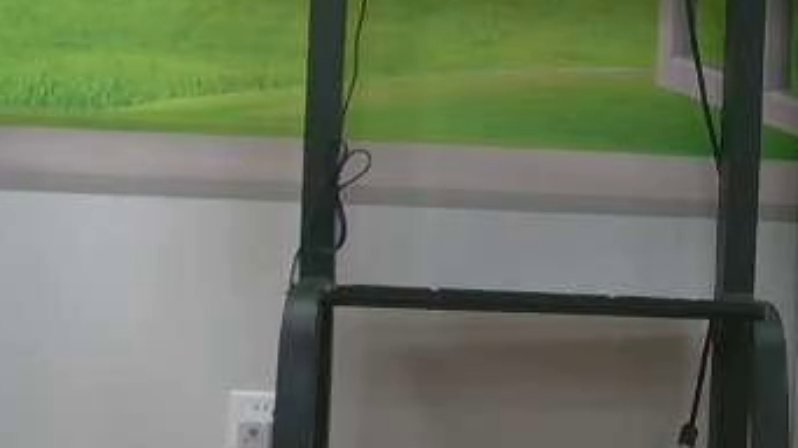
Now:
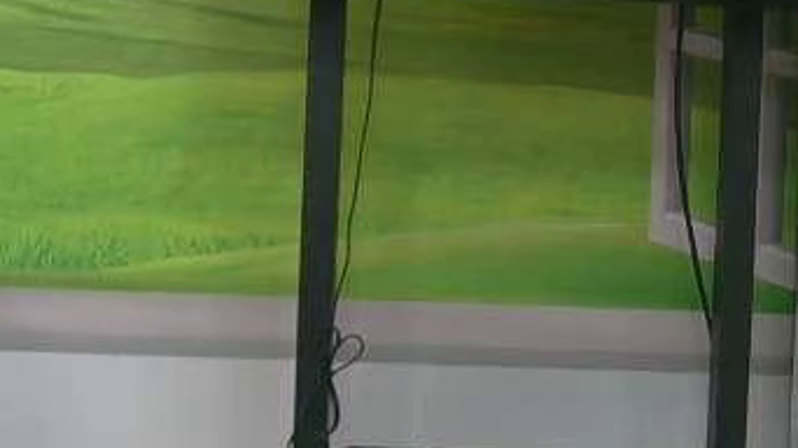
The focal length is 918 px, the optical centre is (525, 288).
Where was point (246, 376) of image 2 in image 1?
[250, 218]
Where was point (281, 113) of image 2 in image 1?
out of view
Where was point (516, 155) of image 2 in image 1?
out of view
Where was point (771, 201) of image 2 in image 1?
[778, 47]
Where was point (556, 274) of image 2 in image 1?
[563, 117]
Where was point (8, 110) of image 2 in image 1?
out of view
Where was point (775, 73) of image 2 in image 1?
out of view
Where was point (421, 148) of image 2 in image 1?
out of view
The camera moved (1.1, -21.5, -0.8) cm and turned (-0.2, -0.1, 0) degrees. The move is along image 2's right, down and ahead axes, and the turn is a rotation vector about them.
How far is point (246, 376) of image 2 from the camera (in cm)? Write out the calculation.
Match in image 1: (250, 218)
Lens distortion: small
Corrected for the turn = (250, 218) rotated by (0.2, 0.1, 0) degrees = (252, 215)
Disparity in y = 215 − 376 = -161 px
Pixels from centre = 215 − 288 = -73 px
Depth = (focal length × move down − pixels from centre × move ahead) / disparity = (918 × (-21.5) − (-73) × (-0.8)) / (-161) = (-19737 − 58.4) / (-161) = -19795.4 / (-161) = 123.0 cm
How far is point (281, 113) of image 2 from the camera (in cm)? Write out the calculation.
Match in image 1: out of view, so can't triangulate
Depth ≈ 121.8 cm
